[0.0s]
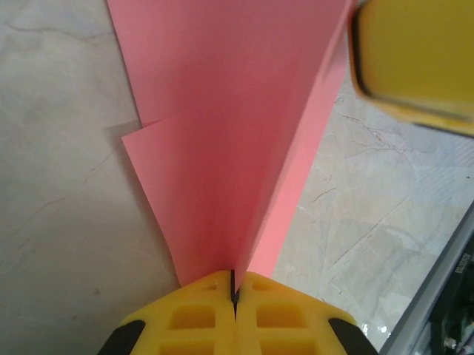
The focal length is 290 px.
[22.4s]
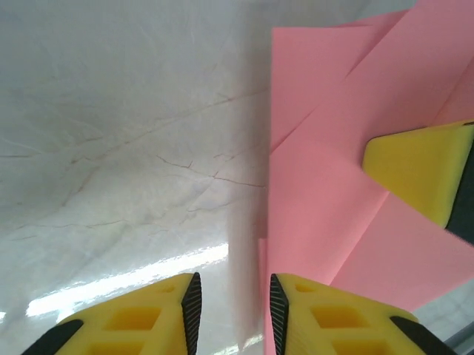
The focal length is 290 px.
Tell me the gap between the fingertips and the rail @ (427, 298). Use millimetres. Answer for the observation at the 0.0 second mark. 261
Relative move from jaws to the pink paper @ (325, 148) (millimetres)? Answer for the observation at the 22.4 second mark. right 50 / up 18 / forward 79
